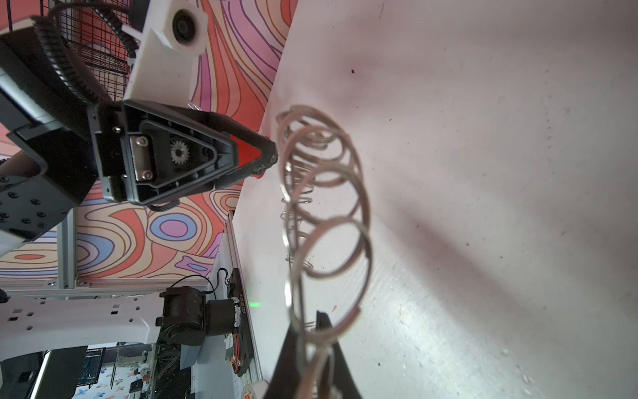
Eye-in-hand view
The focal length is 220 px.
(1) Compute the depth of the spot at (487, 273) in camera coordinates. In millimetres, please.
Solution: The depth is 135 mm.
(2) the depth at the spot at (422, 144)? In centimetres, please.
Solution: The camera is 18.3 cm from the spot at (422, 144).
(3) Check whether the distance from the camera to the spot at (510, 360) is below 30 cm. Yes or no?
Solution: Yes.
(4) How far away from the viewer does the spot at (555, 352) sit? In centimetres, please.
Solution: That's 10.9 cm.
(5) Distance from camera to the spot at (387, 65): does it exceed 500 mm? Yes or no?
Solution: No.
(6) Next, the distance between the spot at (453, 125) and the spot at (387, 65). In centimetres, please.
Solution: 10.5 cm or so.
